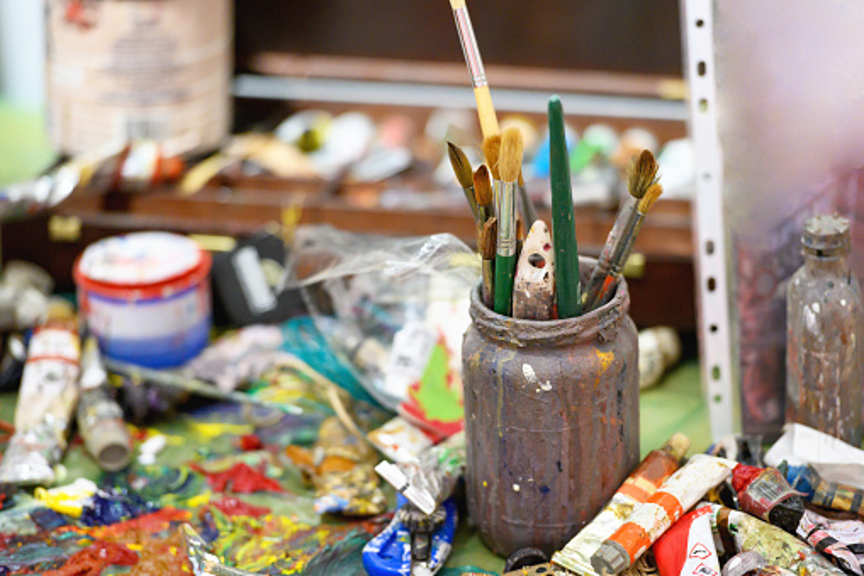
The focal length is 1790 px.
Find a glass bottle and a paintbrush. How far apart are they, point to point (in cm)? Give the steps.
Glass bottle: at (825, 333), depth ≈ 90.8 cm
Paintbrush: at (562, 216), depth ≈ 83.1 cm
Difference in the image plane ≈ 15.0 cm
Depth difference = 90.8 - 83.1 = 7.7 cm
Total distance = √(difference in the image plane² + depth difference²) = √(15.0² + 7.7²) = 16.9 cm
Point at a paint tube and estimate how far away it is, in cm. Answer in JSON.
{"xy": [100, 415], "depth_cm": 99.7}
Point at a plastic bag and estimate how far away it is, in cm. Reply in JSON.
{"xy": [392, 315], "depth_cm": 103.5}
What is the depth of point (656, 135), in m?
1.227
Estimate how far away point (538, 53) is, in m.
1.242
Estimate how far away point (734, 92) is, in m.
0.929
